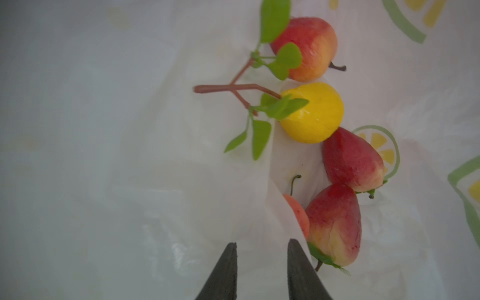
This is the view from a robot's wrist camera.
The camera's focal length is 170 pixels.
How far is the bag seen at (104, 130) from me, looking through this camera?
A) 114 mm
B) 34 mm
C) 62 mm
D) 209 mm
A) 114 mm
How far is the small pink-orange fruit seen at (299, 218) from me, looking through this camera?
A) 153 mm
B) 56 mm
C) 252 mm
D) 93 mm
A) 153 mm
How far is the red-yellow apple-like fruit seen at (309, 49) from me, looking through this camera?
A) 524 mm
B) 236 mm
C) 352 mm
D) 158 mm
D) 158 mm
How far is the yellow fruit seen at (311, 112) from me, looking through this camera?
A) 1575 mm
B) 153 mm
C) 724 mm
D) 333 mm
B) 153 mm
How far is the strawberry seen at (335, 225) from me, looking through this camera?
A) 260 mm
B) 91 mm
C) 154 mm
C) 154 mm
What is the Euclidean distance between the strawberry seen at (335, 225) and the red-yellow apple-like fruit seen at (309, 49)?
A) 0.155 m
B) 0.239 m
A) 0.155 m
